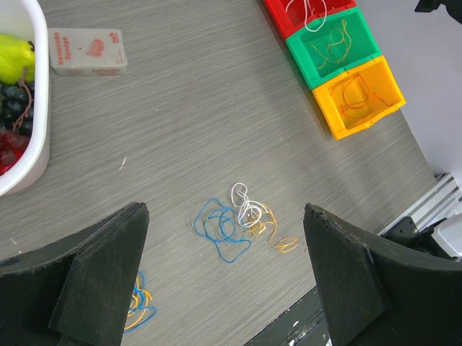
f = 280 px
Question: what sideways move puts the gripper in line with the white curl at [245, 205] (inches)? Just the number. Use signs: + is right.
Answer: 1.2

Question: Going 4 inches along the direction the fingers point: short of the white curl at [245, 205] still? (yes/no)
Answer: yes

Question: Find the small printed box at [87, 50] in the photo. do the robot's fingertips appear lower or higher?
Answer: lower

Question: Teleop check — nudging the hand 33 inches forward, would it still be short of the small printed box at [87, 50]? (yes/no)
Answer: no

